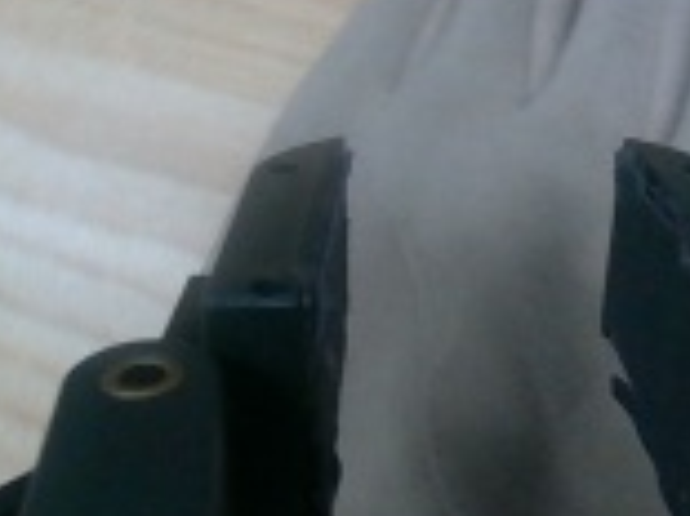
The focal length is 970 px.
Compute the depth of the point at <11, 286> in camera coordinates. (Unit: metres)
Looks like 0.153 metres.
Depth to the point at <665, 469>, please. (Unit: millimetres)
I'd say 80 millimetres.
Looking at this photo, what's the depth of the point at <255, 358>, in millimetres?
Around 73 millimetres.
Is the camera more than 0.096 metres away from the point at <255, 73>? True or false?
True.
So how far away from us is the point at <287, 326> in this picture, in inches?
The camera is 2.8 inches from the point at <287, 326>.
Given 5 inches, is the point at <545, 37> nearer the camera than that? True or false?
False.
